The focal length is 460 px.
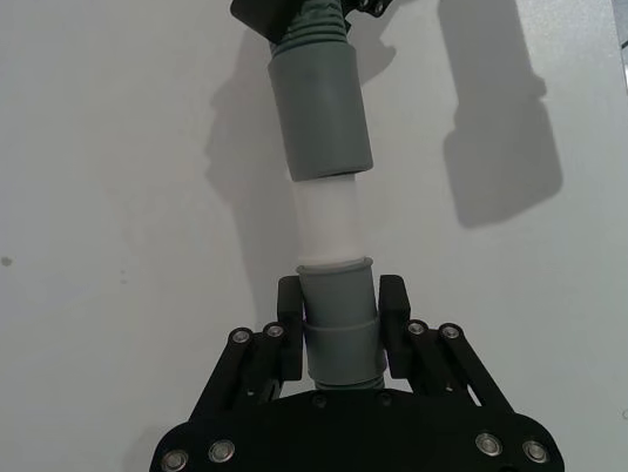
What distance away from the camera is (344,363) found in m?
0.156

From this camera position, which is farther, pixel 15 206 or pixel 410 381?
pixel 15 206

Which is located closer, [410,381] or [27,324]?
[410,381]

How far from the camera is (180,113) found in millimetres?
225

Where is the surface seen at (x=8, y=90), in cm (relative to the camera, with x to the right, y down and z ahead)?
(-15.0, -7.1, 22.9)

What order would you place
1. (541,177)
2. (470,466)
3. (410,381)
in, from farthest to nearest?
1. (541,177)
2. (410,381)
3. (470,466)

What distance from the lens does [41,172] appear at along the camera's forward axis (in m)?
0.230

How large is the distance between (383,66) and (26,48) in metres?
0.174

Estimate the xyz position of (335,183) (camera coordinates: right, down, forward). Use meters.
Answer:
(0.007, -0.018, 0.155)

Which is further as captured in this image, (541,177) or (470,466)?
(541,177)

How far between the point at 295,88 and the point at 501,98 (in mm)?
114

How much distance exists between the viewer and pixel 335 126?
152 mm

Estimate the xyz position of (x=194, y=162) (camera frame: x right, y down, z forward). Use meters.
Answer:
(-0.058, -0.036, 0.226)

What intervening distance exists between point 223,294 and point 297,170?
0.316ft

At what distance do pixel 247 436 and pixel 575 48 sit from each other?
216mm

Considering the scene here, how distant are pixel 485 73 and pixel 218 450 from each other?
7.65 inches

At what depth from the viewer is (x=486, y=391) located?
0.129 m

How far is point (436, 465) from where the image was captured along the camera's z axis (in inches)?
3.99

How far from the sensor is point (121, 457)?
0.766ft

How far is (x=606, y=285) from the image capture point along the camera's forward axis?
0.708ft

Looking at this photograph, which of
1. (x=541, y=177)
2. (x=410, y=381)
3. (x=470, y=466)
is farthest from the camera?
(x=541, y=177)

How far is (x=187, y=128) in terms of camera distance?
225 millimetres

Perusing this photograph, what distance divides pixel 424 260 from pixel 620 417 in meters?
0.124
